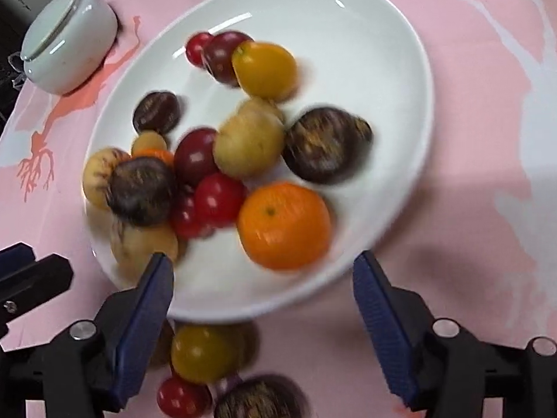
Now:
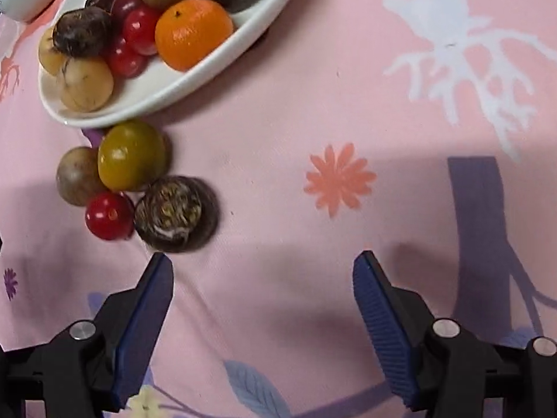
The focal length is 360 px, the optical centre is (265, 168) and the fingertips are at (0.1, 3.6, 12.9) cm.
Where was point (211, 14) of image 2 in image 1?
[307, 212]
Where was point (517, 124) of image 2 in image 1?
out of view
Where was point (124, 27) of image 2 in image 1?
[195, 197]
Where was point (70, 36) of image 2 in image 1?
[129, 204]
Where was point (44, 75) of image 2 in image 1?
[90, 207]
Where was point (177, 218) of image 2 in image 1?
out of view
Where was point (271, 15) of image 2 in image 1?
[377, 218]
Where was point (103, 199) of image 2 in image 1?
[178, 388]
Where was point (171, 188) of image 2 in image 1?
[258, 398]
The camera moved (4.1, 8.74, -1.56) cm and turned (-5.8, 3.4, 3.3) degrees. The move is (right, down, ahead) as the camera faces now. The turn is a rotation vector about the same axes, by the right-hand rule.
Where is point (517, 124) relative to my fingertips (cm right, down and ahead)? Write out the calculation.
In image 1: out of view, so can't triangulate
Estimated depth ~ 13.2 cm
Right of the camera ~ 11.3 cm
Down from the camera ~ -1.9 cm
Offset = (right, down, depth) - fingertips = (11.3, -1.9, 13.2) - (0.1, 3.6, 12.9) = (11.2, -5.5, 0.3) cm
Between the fingers? no
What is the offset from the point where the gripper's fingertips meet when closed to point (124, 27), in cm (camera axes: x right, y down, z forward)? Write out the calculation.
In image 1: (195, 197)
Lens distortion: too large to triangulate
Estimated depth ~ 20.2 cm
Right of the camera ~ -8.8 cm
Down from the camera ~ -8.9 cm
Offset = (right, down, depth) - fingertips = (-8.8, -8.9, 20.2) - (0.1, 3.6, 12.9) = (-8.9, -12.5, 7.3) cm
Between the fingers? no
